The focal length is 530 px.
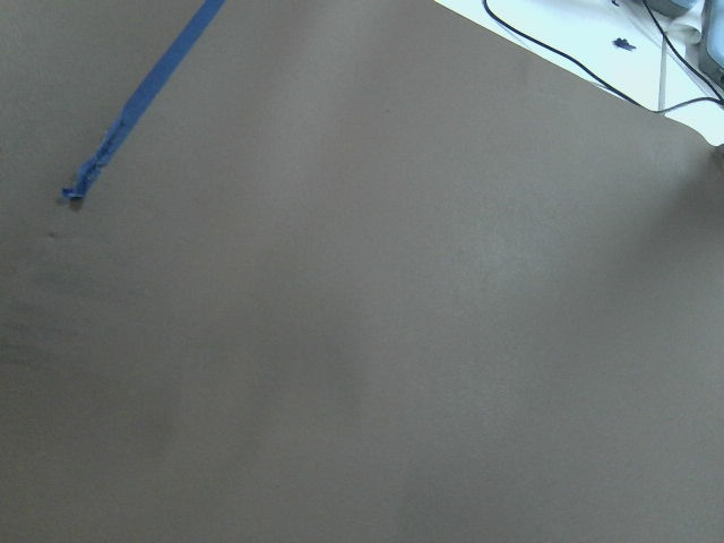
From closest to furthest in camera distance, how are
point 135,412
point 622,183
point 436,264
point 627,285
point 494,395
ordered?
point 135,412 → point 494,395 → point 436,264 → point 627,285 → point 622,183

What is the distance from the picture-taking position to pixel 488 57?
0.369 meters

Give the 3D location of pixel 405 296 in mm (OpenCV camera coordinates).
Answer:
(22, 12, 275)

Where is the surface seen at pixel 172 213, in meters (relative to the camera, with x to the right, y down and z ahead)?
(-0.092, -0.030, 0.255)

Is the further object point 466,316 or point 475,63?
point 475,63

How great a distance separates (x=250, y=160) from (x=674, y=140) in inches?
12.52

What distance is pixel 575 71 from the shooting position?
1.868ft

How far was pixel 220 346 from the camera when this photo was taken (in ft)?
0.776

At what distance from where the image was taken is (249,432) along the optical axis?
8.89 inches

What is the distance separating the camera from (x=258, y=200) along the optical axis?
27.1 cm

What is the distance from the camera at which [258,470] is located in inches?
8.70

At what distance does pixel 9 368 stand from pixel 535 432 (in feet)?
0.781

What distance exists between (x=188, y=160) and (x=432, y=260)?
0.455 ft

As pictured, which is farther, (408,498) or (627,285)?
(627,285)

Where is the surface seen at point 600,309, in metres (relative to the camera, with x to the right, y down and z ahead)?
(0.140, 0.020, 0.309)

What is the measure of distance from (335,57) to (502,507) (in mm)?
270

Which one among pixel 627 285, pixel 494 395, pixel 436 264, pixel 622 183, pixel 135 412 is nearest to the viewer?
pixel 135 412

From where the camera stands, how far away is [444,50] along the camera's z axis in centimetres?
35.9

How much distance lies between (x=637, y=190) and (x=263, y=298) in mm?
268

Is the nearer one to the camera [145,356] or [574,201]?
[145,356]

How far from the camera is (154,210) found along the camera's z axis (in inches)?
9.96

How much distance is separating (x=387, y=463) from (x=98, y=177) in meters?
0.191

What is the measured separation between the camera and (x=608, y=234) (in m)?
0.335
